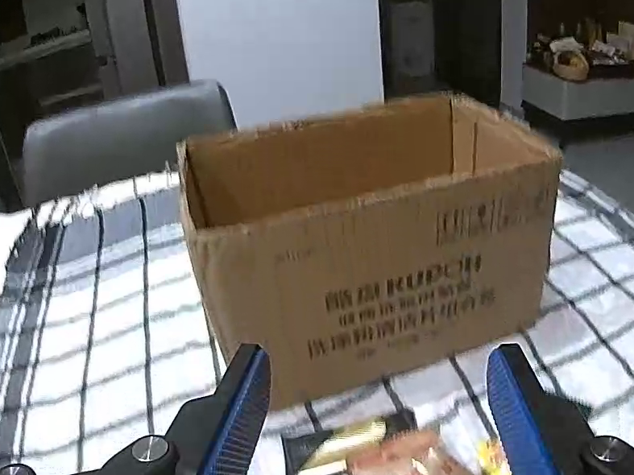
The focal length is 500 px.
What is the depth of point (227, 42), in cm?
131.6
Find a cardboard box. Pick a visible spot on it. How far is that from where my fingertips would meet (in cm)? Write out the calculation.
Where the fingertips would meet: at (377, 357), depth ≈ 13.1 cm
Cardboard box: at (373, 242), depth ≈ 27.5 cm
Forward = object depth - fingertip depth = 27.5 - 13.1 = 14.4 cm
Right of the fingertips ≈ -0.2 cm
Down from the fingertips ≈ -2.7 cm
Straight-line distance = sqrt(forward^2 + right^2 + down^2) = sqrt(14.4^2 + (-0.2)^2 + (-2.7)^2) = 14.7 cm
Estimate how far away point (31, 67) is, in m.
2.614
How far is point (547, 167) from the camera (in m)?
0.296
